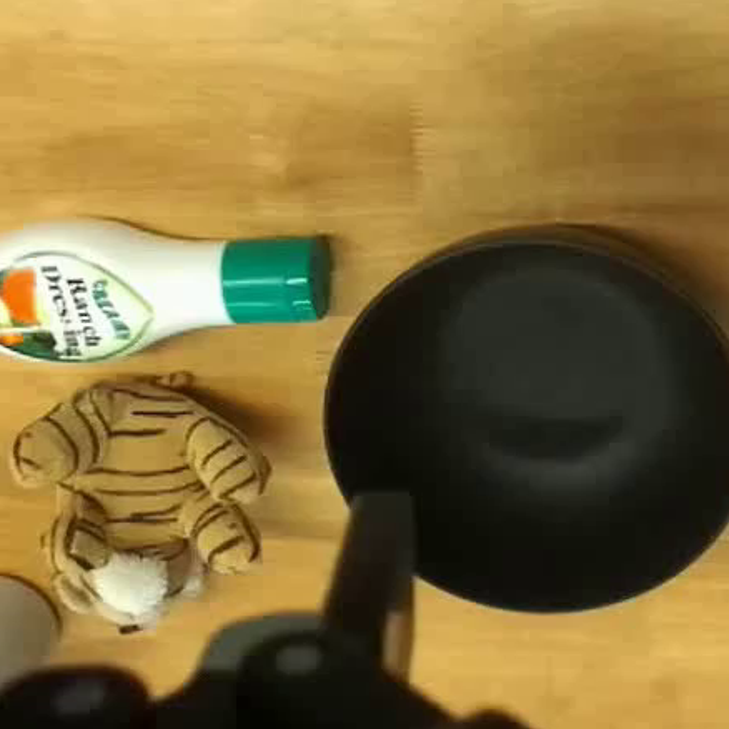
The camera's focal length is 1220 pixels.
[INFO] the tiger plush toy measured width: 9.2 centimeters
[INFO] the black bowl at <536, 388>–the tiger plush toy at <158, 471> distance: 16.7 centimeters
